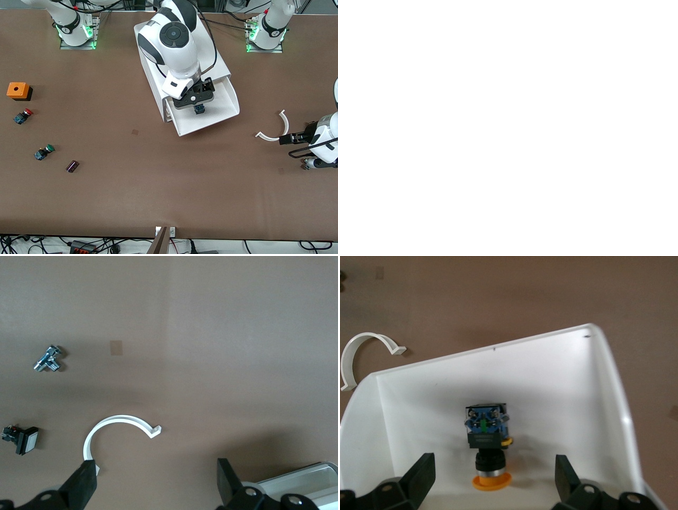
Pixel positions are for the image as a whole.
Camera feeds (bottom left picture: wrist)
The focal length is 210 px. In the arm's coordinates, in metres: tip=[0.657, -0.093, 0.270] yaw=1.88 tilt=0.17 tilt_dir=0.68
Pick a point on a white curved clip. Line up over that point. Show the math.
White curved clip: pixel (118, 419)
Spot straight below the gripper: (157, 382)
Offset right in the picture ~ -0.084 m
Offset up in the picture ~ -0.074 m
Picture right, in the arm's axes = (cos(yaw), sin(yaw)) = (cos(1.88), sin(1.88)) = (-0.304, 0.953)
Picture up, in the arm's axes = (-sin(yaw), cos(yaw)) = (-0.953, -0.304)
Move = offset right * picture right + offset up * picture up = -0.084 * (-0.304, 0.953) + (-0.074) * (-0.953, -0.304) = (0.096, -0.058) m
Goal = tip + move = (0.657, -0.093) + (0.096, -0.058) = (0.753, -0.151) m
Length of the move = sqrt(0.096**2 + (-0.058)**2) = 0.112 m
Lined up before moving (within 0.02 m)? 0.112 >= 0.02, so no
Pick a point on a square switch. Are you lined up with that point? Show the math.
Square switch: pixel (21, 439)
Spot straight below the gripper: (157, 382)
Offset right in the picture ~ -0.274 m
Offset up in the picture ~ -0.099 m
Picture right, in the arm's axes = (cos(yaw), sin(yaw)) = (cos(1.88), sin(1.88)) = (-0.304, 0.953)
Picture up, in the arm's axes = (-sin(yaw), cos(yaw)) = (-0.953, -0.304)
Move = offset right * picture right + offset up * picture up = -0.274 * (-0.304, 0.953) + (-0.099) * (-0.953, -0.304) = (0.178, -0.231) m
Goal = tip + move = (0.657, -0.093) + (0.178, -0.231) = (0.835, -0.324) m
Length of the move = sqrt(0.178**2 + (-0.231)**2) = 0.292 m
Lined up (within 0.02 m)? 0.292 >= 0.02, so no
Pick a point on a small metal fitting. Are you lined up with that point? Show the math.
Small metal fitting: pixel (48, 359)
Spot straight below the gripper: (157, 382)
Offset right in the picture ~ -0.209 m
Offset up in the picture ~ 0.056 m
Picture right, in the arm's axes = (cos(yaw), sin(yaw)) = (cos(1.88), sin(1.88)) = (-0.304, 0.953)
Picture up, in the arm's axes = (-sin(yaw), cos(yaw)) = (-0.953, -0.304)
Move = offset right * picture right + offset up * picture up = -0.209 * (-0.304, 0.953) + 0.056 * (-0.953, -0.304) = (0.010, -0.216) m
Goal = tip + move = (0.657, -0.093) + (0.010, -0.216) = (0.667, -0.309) m
Length of the move = sqrt(0.010**2 + (-0.216)**2) = 0.216 m
Lined up (within 0.02 m)? 0.216 >= 0.02, so no
